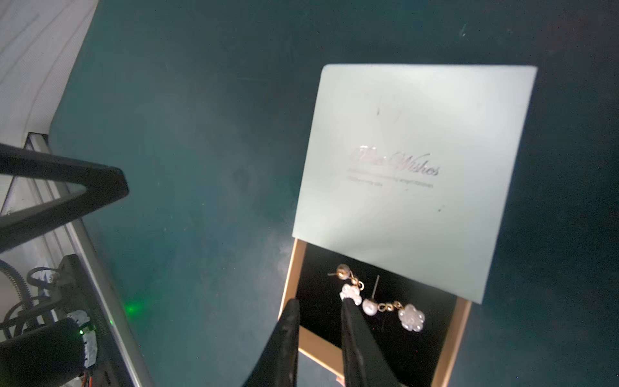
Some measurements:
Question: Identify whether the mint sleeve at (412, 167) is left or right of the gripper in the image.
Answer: right

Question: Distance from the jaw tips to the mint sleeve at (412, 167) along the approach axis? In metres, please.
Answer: 0.032

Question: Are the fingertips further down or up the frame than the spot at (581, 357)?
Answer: up

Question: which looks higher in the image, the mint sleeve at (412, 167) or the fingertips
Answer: the mint sleeve at (412, 167)

